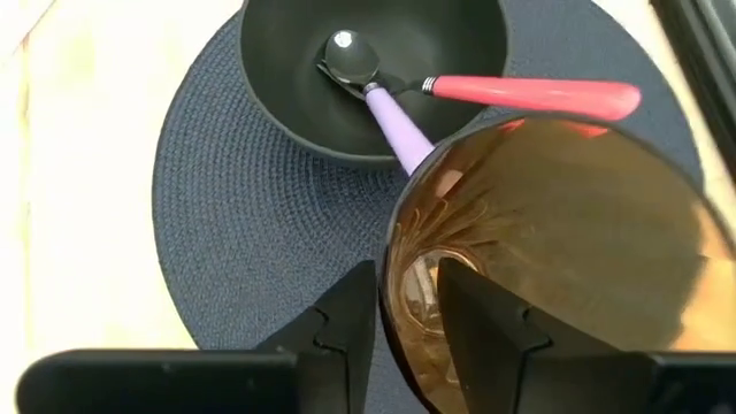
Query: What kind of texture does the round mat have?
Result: It has a woven, ribbed texture that runs in rings.
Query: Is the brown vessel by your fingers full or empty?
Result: It looks empty.
Query: I need the actual distance from the surface at column 166, row 199 to the lilac-handled spoon near column 391, row 112, not the on-screen one. I need it in cm. Just the number.
Result: 17.0
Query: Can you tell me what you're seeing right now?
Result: I see a brown see-through vessel at my gripper, next to a dark bowl with lilac- and pink-handled utensils in it, on a round dark placemat.
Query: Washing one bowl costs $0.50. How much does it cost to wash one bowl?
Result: Washing one bowl costs $0.50.
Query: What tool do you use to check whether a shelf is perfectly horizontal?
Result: A spirit level.
